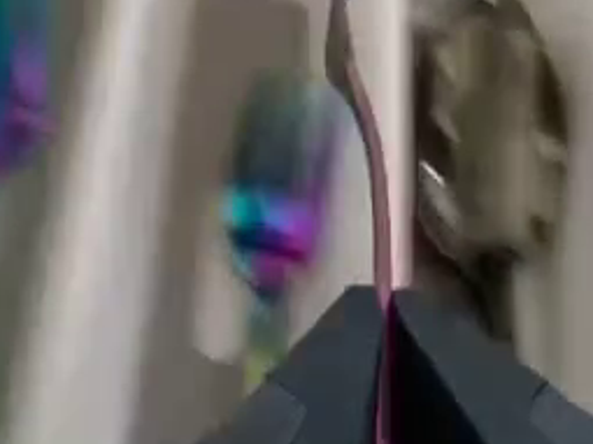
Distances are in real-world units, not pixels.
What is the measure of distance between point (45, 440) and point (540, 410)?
0.108 m

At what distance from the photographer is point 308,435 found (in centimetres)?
6.5

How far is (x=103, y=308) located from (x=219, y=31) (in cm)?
8.8

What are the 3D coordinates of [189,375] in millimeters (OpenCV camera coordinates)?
(-24, 34, 169)

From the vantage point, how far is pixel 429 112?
0.182 metres

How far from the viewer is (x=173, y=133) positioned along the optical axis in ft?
0.640

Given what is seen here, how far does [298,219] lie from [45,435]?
74mm

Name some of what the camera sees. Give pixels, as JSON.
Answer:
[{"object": "slim pinkish fork", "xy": [363, 119]}]

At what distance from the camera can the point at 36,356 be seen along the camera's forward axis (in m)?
0.157

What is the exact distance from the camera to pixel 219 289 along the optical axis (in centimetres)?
18.0

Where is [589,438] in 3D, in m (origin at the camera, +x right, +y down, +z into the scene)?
(0.025, 0.019, 0.064)

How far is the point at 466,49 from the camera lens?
182 mm

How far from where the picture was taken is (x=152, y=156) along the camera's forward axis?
7.44 inches

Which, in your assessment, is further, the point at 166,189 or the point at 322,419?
the point at 166,189

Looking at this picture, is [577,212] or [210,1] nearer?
[577,212]

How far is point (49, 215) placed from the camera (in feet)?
0.585
